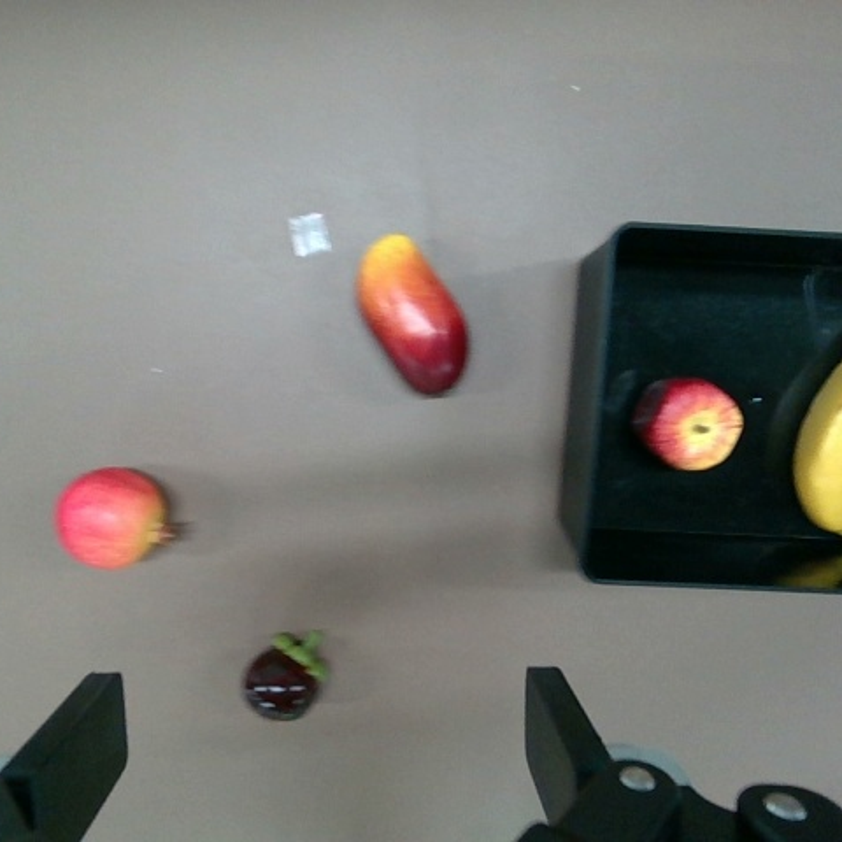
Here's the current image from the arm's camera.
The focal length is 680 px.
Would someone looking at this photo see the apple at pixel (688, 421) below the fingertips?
no
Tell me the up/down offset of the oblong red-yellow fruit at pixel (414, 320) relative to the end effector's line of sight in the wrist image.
11.0 cm up
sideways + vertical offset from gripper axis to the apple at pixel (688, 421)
23.5 cm to the right; 3.9 cm up
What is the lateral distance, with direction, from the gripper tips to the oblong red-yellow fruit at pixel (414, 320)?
4.0 cm to the right
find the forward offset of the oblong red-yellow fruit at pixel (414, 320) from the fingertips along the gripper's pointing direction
32.6 cm
